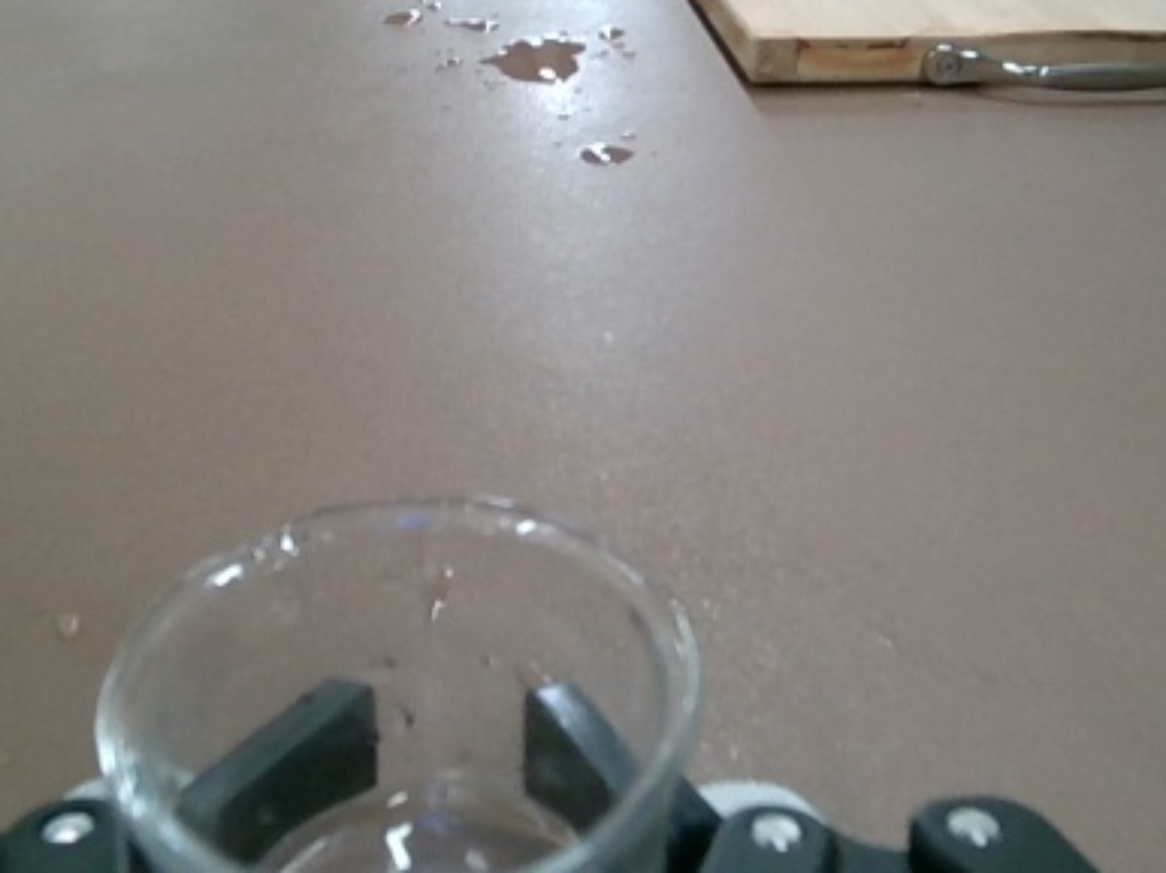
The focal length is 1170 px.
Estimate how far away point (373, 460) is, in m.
0.22
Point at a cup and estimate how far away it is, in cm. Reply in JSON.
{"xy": [394, 732], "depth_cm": 14.6}
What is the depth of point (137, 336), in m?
0.26
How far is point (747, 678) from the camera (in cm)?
17.3
